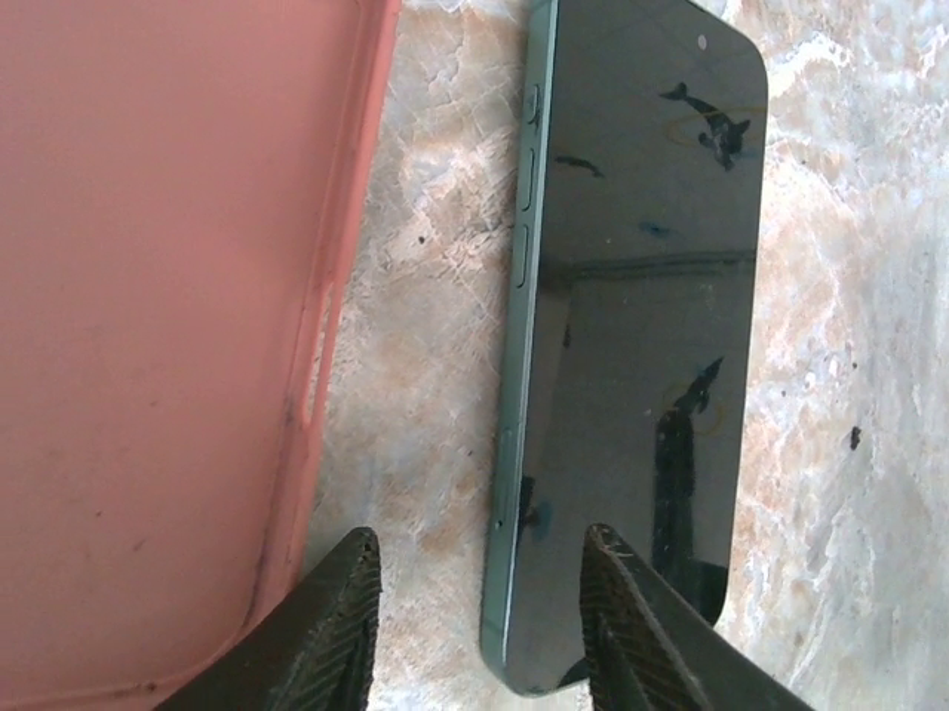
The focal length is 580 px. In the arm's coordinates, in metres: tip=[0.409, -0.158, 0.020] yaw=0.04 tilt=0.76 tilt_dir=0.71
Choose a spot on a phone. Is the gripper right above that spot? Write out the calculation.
Phone: pixel (625, 369)
Where the gripper would land: (437, 536)
Error right in the picture ≈ 0.040 m
Error up in the picture ≈ 0.029 m
Picture right, in the arm's axes = (cos(yaw), sin(yaw)) = (cos(0.04), sin(0.04)) = (0.999, 0.040)
Picture up, in the arm's axes = (-sin(yaw), cos(yaw)) = (-0.040, 0.999)
Move = error right × picture right + error up × picture up = 0.040 × (0.999, 0.040) + 0.029 × (-0.040, 0.999) = (0.039, 0.031) m
Target = tip + move = (0.409, -0.158) + (0.039, 0.031) = (0.448, -0.127) m
Length of the move = √(0.039² + 0.031²) = 0.050 m
Lined up (within 0.02 m)? 0.050 ≥ 0.02, so no
